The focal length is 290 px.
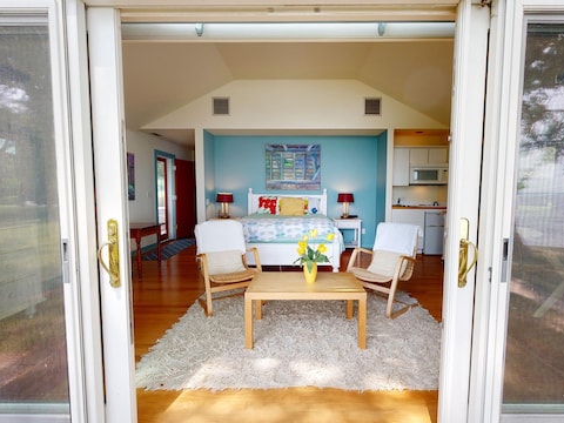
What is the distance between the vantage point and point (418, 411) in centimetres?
164

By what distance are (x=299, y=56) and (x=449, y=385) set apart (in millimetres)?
4422

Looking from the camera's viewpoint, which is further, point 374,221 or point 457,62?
point 374,221

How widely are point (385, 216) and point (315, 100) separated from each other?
2518mm

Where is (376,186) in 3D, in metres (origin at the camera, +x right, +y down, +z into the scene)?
(2.05, -0.54, 6.07)

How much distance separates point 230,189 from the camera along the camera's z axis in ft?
20.9

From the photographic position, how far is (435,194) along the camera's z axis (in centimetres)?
586

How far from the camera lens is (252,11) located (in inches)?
53.8

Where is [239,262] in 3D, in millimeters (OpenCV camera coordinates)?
(-484, 596, 3407)

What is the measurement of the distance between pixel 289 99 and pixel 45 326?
4.86 meters

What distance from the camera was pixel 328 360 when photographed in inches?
83.8

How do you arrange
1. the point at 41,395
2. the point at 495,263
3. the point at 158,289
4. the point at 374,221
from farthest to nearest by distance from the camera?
the point at 374,221 > the point at 158,289 > the point at 41,395 > the point at 495,263

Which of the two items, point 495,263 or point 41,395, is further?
point 41,395

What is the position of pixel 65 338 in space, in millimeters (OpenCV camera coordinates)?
(-991, 588, 1395)

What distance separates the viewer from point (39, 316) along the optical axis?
1.40 meters

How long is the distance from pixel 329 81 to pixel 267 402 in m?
5.05

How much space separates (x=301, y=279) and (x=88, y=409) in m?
1.68

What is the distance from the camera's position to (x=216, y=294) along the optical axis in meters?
3.56

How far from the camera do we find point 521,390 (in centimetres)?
130

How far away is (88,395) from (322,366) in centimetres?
139

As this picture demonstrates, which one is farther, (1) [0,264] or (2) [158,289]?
(2) [158,289]

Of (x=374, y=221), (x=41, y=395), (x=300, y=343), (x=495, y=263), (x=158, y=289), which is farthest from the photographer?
(x=374, y=221)

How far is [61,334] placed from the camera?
140 cm
